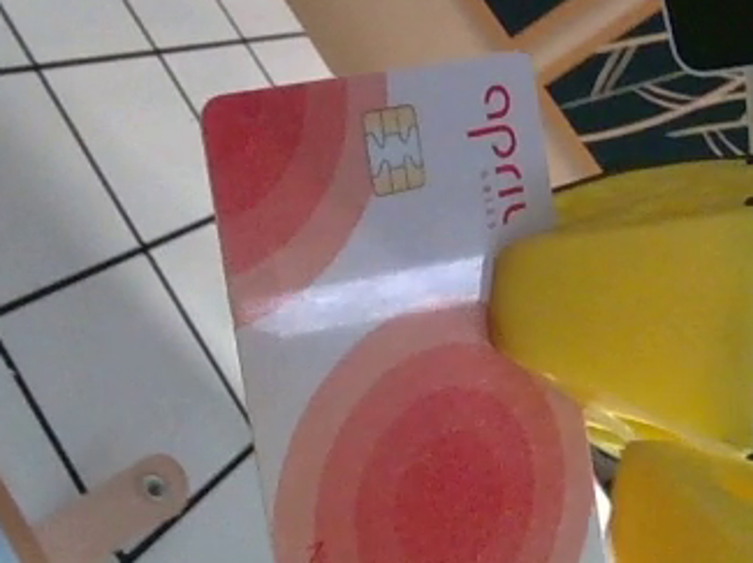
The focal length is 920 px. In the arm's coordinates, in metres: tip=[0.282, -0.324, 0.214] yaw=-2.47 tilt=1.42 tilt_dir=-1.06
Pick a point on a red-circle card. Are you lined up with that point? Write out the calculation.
Red-circle card: at (425, 469)
Going straight down, the gripper lands: below the picture
Offset right in the picture ≈ 0.031 m
Offset up in the picture ≈ 0.018 m
Picture right, in the arm's axes = (cos(yaw), sin(yaw)) = (cos(-2.47), sin(-2.47)) = (-0.783, -0.622)
Picture up, in the arm's axes = (-sin(yaw), cos(yaw)) = (0.622, -0.783)
Move = offset right × picture right + offset up × picture up = 0.031 × (-0.783, -0.622) + 0.018 × (0.622, -0.783) = (-0.013, -0.033) m
Goal = tip + move = (0.282, -0.324) + (-0.013, -0.033) = (0.269, -0.357) m
Length of the move = √((-0.013)² + (-0.033)²) = 0.035 m
Lined up (within 0.02 m)? 0.035 ≥ 0.02, so no
